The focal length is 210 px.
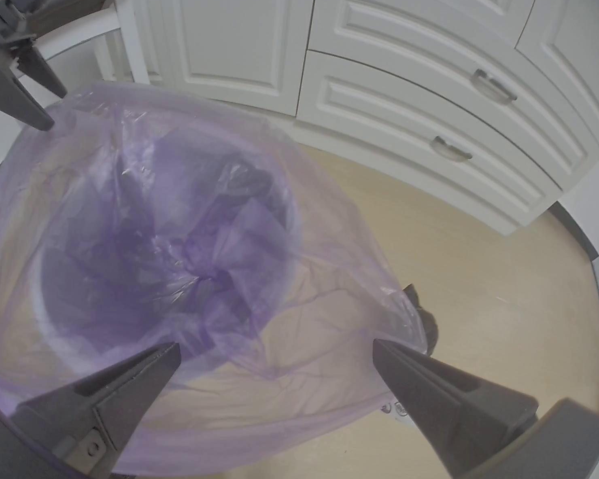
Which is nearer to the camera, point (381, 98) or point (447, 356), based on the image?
point (447, 356)

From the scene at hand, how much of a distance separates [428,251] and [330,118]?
40.3 centimetres

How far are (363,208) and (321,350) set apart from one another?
0.333m

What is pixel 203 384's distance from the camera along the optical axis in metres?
0.261

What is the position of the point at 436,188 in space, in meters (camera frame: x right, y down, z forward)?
(0.405, -0.147, 0.560)

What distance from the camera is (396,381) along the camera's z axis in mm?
74

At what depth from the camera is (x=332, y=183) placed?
1.720 ft

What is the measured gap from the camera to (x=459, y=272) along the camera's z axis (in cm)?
46.3

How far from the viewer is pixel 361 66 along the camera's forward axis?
1.209 feet

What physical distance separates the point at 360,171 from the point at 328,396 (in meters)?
0.538

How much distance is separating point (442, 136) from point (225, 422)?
71.2 cm

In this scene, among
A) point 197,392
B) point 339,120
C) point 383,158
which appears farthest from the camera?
point 383,158

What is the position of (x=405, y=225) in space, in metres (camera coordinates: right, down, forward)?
(0.265, -0.033, 0.502)

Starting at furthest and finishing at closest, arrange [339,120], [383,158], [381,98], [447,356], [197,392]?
[383,158] > [339,120] > [381,98] > [447,356] > [197,392]

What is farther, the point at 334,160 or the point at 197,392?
the point at 334,160

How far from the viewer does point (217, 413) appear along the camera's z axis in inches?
9.53

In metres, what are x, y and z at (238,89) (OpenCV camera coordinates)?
(-0.154, -0.407, 0.476)

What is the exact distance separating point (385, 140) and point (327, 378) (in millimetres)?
537

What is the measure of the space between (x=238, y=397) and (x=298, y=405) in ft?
0.303

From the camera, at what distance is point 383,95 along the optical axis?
407 millimetres

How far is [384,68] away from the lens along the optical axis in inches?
14.05

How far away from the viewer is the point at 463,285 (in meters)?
0.444
